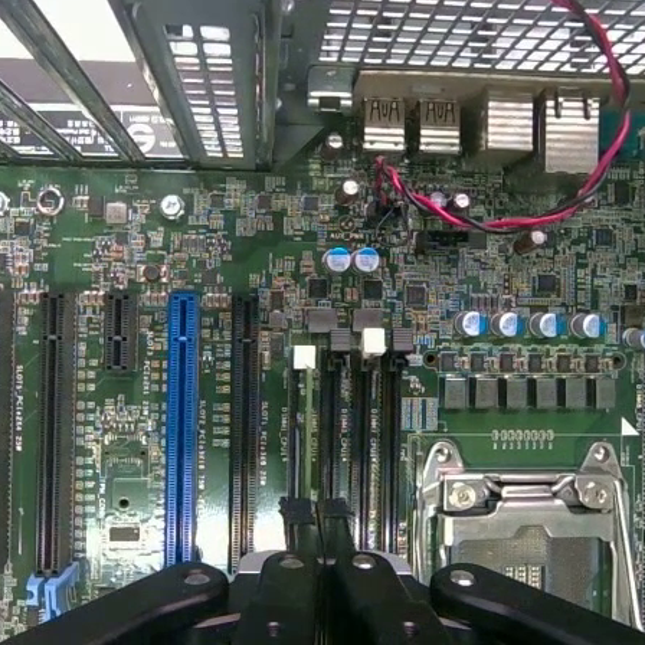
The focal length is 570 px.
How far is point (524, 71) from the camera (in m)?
0.160
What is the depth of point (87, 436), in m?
0.187
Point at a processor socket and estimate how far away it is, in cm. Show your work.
Location: (520, 521)
Opposite edges: (437, 536), (630, 534)
Size in pixels = √((630 - 437)² + (536 - 534)²) = 193 px
Actual size ≈ 6.7 cm
Distance = focal length · actual size / size in pixels = 570 · 6.7 / 193 = 19.8 cm
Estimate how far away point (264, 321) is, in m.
0.191
